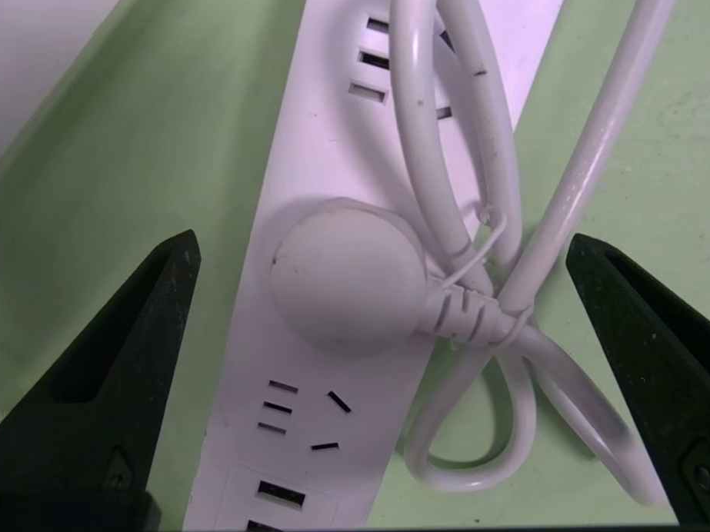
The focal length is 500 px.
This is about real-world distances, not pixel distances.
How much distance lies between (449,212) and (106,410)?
6.7 centimetres

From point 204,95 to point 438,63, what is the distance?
6.9 cm

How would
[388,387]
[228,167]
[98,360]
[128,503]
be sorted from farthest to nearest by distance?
[228,167] > [388,387] > [98,360] > [128,503]

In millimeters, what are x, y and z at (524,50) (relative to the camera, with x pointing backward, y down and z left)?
(-98, -43, -34)

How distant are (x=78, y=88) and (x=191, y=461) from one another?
122mm

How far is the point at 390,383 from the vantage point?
0.392ft

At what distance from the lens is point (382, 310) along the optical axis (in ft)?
0.33

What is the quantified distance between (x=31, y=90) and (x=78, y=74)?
28 mm

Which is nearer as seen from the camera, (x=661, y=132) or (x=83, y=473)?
(x=83, y=473)

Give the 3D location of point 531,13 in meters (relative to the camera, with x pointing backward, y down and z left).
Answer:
(-0.097, -0.049, -0.034)

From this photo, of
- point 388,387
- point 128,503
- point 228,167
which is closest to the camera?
point 128,503

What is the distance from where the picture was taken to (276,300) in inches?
3.99

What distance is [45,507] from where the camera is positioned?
0.06 metres

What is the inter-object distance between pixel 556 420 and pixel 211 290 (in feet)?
0.37

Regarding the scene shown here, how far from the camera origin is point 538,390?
149mm

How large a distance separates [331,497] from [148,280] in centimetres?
7.5

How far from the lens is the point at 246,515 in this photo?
0.14 metres

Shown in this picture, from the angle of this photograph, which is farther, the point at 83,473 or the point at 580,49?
the point at 580,49

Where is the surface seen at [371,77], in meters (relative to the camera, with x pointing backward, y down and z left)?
(-0.101, -0.038, -0.003)

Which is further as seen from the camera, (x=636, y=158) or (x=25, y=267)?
(x=25, y=267)

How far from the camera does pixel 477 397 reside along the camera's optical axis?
0.498ft

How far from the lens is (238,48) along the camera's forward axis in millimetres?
131

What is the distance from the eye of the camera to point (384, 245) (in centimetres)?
9.5
